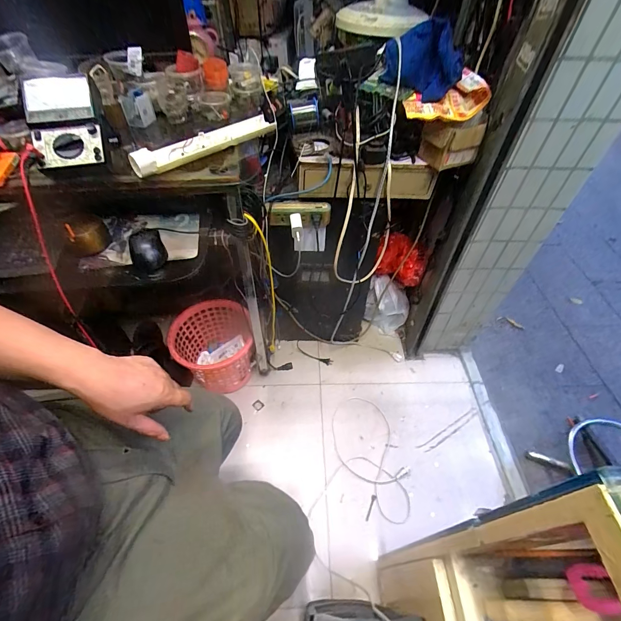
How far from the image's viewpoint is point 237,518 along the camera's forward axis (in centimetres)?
46.5

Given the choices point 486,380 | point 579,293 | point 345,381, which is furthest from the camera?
point 579,293

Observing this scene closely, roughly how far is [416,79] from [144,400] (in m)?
0.853

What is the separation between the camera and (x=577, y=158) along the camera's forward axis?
2.496ft

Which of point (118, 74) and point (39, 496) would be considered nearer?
point (39, 496)

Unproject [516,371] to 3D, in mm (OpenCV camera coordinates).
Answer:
(935, 276, 1513)

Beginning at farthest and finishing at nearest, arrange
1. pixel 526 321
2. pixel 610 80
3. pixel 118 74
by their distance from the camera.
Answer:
pixel 526 321 → pixel 118 74 → pixel 610 80

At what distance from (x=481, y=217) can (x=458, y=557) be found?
0.753 metres

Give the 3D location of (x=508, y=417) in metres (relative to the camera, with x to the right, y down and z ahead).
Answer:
(0.818, 0.441, 1.377)

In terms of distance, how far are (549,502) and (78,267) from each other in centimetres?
78.5

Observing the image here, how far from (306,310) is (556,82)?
851mm

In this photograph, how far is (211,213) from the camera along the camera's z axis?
749 millimetres

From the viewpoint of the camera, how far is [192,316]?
1.152 m

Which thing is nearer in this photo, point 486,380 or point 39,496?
point 39,496

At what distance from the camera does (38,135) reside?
22.79 inches

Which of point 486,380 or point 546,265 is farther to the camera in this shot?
point 546,265

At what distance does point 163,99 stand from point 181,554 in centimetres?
87.3

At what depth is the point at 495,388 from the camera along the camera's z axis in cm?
141.4

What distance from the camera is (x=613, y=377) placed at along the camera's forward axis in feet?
4.974

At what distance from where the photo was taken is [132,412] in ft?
1.427

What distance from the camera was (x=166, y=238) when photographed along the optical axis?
27.62 inches

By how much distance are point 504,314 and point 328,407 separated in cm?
111.7

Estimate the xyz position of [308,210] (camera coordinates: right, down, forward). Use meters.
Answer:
(-0.006, -0.250, 0.835)
